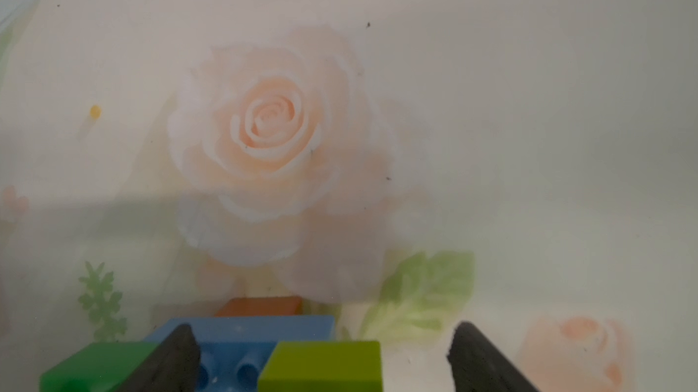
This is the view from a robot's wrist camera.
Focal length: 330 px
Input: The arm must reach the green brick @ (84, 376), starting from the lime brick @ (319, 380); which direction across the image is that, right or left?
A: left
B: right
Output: A
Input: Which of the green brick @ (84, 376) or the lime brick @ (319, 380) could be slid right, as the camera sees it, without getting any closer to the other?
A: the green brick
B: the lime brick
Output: B
